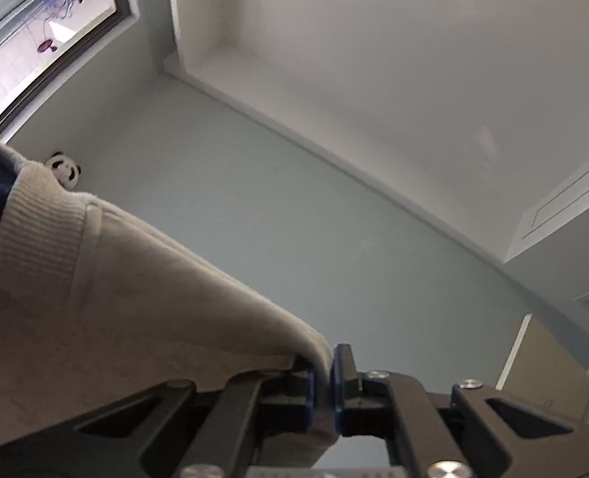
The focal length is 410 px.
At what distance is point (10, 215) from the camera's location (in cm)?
8.7

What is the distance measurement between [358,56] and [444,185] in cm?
89.4

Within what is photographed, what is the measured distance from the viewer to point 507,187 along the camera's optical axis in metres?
2.024

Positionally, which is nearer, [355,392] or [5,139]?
[355,392]

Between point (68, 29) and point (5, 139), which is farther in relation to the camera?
point (68, 29)

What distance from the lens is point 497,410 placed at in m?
0.077

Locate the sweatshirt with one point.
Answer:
[136,290]

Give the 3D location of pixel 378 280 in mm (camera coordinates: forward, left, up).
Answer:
(2126, -433, -211)

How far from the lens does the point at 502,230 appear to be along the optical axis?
7.368ft

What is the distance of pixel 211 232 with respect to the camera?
2134 mm

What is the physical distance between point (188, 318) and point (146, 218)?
7.049ft

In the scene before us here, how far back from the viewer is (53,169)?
1.977 meters

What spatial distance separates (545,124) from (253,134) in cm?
157.5

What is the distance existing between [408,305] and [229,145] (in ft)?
4.337

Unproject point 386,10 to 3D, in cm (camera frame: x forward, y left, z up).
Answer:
(164.1, -39.0, 102.2)

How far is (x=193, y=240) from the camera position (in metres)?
2.110

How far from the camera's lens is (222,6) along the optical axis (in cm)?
213.8

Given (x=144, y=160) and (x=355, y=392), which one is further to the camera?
(x=144, y=160)
